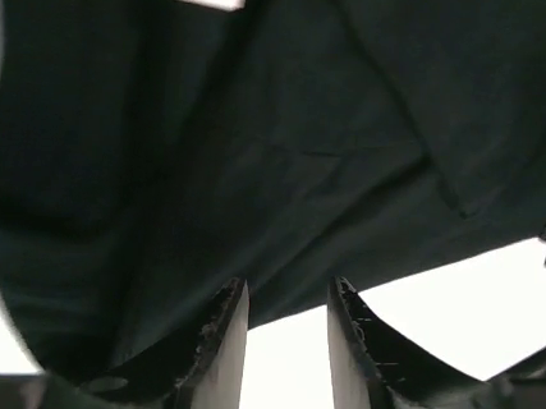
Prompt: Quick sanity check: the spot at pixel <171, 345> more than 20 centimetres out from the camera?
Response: No.

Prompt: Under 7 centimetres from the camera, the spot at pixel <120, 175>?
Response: No.

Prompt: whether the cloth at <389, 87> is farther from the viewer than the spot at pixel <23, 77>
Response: Yes.

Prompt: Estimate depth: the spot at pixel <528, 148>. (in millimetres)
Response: 233 millimetres or so.

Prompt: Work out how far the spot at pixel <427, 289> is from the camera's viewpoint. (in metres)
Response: I'd say 0.267 metres.

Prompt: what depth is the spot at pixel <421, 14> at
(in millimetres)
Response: 161 millimetres, roughly.

